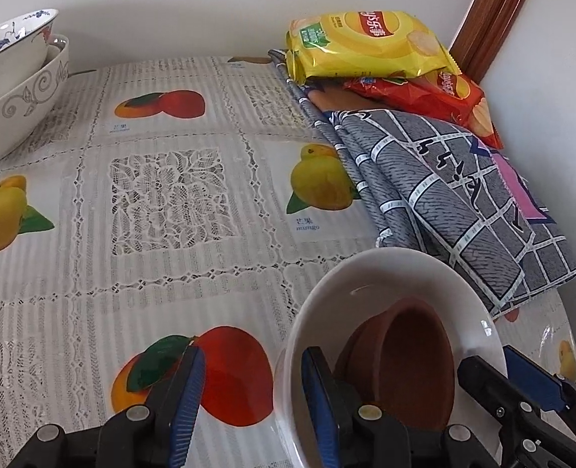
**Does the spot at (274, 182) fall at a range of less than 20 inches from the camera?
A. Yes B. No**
A

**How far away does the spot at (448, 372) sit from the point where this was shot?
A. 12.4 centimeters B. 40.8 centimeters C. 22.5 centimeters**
A

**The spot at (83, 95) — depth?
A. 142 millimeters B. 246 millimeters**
B

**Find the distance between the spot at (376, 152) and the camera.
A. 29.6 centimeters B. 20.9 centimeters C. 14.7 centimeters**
B

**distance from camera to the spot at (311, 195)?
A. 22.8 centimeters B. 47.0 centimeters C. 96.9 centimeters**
A

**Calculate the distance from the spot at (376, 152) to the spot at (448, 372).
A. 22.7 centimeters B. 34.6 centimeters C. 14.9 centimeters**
C

